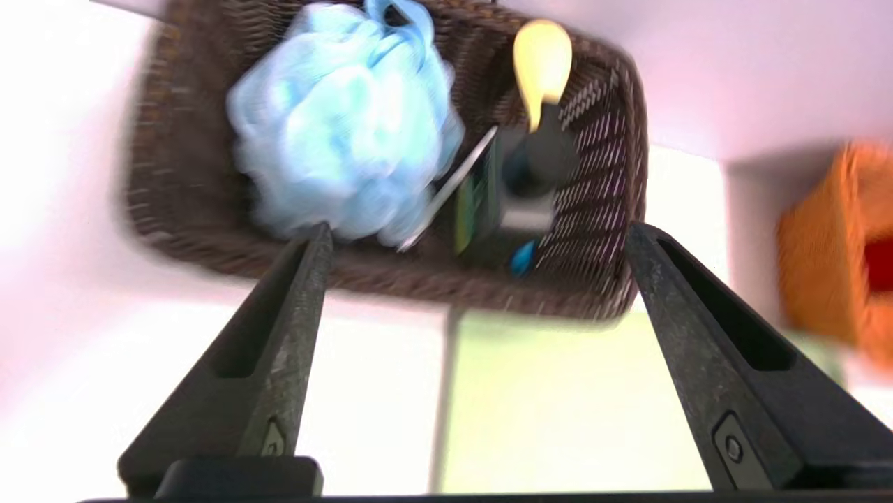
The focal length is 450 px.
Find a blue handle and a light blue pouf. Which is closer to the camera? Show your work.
Blue handle: pixel (421, 25), depth: about 25.8 cm
Light blue pouf: pixel (342, 139), depth: about 23.4 cm
Comparison: 23.4 < 25.8
Closer to the camera: light blue pouf
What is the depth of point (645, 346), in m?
0.38
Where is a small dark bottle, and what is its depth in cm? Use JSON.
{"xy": [520, 202], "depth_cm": 25.8}
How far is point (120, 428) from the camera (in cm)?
28.5
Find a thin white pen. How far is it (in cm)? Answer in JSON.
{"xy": [449, 188], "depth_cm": 34.4}
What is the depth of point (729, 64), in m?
0.32
